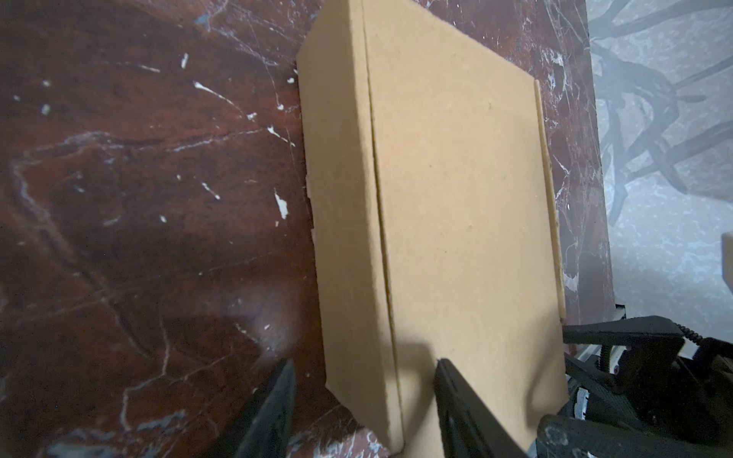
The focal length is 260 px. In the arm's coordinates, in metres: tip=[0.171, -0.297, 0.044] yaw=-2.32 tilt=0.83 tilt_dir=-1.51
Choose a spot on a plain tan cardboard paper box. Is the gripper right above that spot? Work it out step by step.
Plain tan cardboard paper box: pixel (439, 272)
Going straight down, the gripper lands at: (363, 376)
Gap right in the image ≈ 0.029 m
Gap up in the image ≈ 0.035 m
Image right, in the arm's axes = (cos(yaw), sin(yaw)) = (cos(-2.32), sin(-2.32)) = (-0.681, -0.732)
Image up, in the arm's axes = (-sin(yaw), cos(yaw)) = (0.732, -0.681)
Move = gap right × image right + gap up × image up = 0.029 × (-0.681, -0.732) + 0.035 × (0.732, -0.681) = (0.006, -0.045) m
New position = tip + move = (0.171, -0.297) + (0.006, -0.045) = (0.177, -0.342) m
Distance to move = √(0.006² + (-0.045)²) = 0.045 m
Lined up (within 0.02 m)? 0.045 ≥ 0.02, so no
